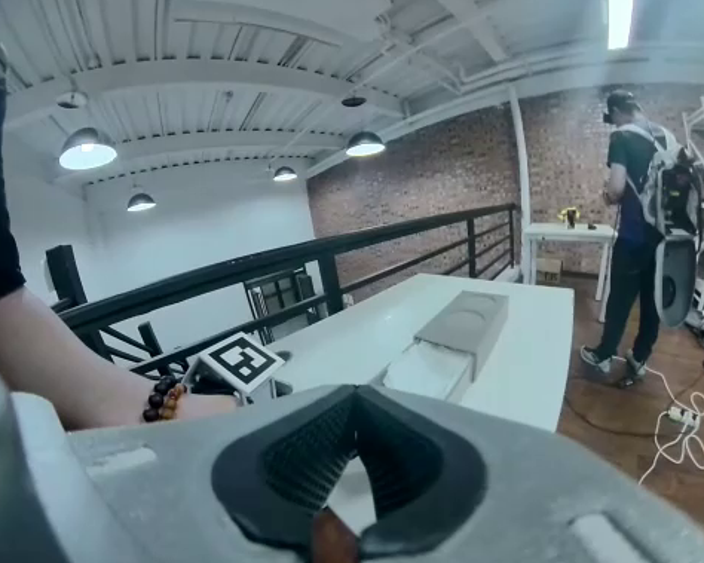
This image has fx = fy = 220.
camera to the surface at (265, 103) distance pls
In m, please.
I'd say 2.079 m.
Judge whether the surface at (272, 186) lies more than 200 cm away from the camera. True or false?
true
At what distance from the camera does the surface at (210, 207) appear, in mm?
3543 mm or so.
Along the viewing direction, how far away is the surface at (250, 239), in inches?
Close to 160.7 in.
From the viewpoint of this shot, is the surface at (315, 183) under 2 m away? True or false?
false
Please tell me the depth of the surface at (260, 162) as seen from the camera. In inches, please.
Somewhere near 152.9 in.
